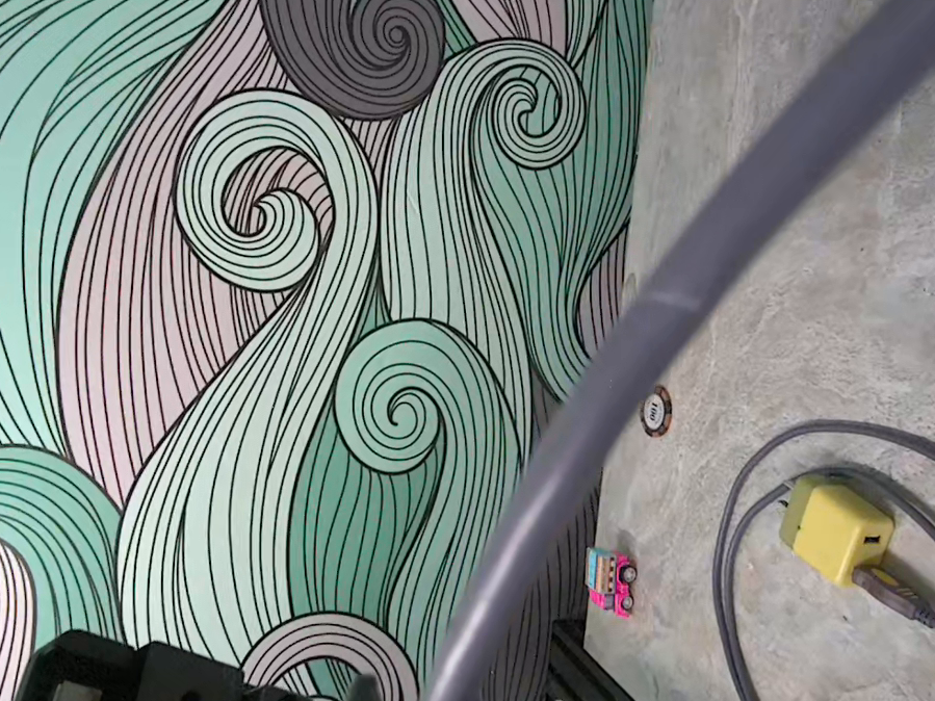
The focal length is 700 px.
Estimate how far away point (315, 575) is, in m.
0.626
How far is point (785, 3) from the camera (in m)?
0.485
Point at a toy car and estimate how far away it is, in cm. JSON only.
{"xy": [613, 574], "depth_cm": 56.5}
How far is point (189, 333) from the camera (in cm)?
58.9
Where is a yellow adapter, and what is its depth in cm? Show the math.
Location: (835, 526)
Edge pixels: (808, 563), (856, 493)
Size in the image = √((856 - 808)² + (563 - 493)²) = 85 px
Real size ≈ 4.3 cm
Depth = focal length × real size / size in the image = 700 × 4.3 / 85 = 35.4 cm
